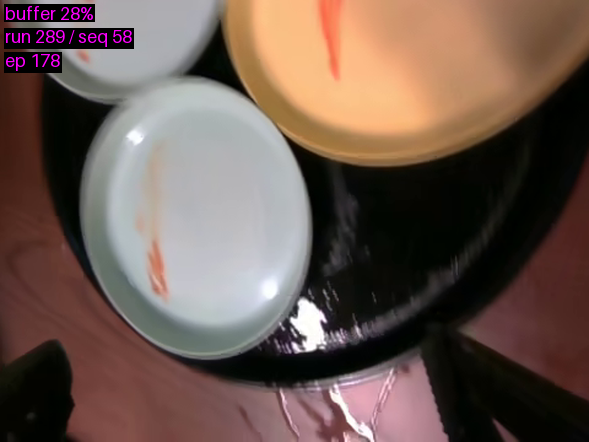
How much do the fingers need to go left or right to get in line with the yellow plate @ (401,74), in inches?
3.3 right
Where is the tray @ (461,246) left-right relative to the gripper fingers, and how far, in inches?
4.6 right
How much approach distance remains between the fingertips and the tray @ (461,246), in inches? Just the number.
4.4
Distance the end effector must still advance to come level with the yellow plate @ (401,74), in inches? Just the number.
5.7
